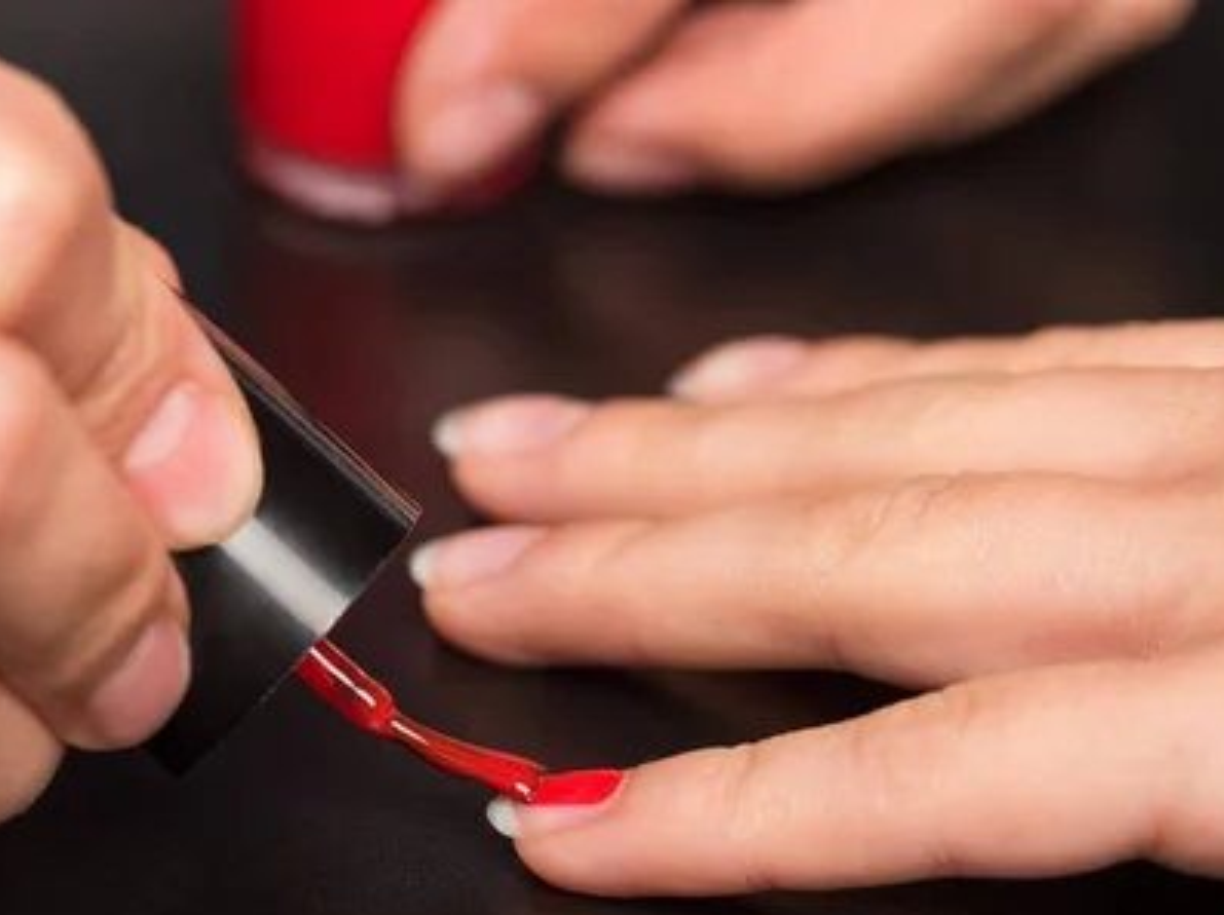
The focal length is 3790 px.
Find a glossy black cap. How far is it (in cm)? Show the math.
Pixel: (279, 565)
Edges: (186, 768), (328, 435)
Apparent size = sqrt((328 - 186)^2 + (768 - 435)^2) = 362 px
Actual size ≈ 2.5 cm
Depth = focal length * actual size / apparent size = 3790 * 2.5 / 362 = 26.2 cm
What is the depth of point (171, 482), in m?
0.26
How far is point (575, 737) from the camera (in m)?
0.30
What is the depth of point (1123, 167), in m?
0.38
